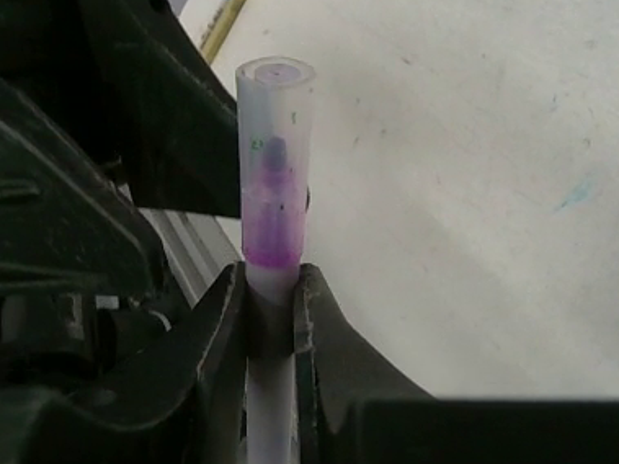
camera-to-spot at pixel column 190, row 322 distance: 0.108 meters.
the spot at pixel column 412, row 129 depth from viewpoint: 0.360 meters.
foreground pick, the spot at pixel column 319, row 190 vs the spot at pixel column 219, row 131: The spot at pixel column 219, row 131.
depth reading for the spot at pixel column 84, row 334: 0.395 meters.
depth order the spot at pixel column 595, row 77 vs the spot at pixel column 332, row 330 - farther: The spot at pixel column 595, row 77.
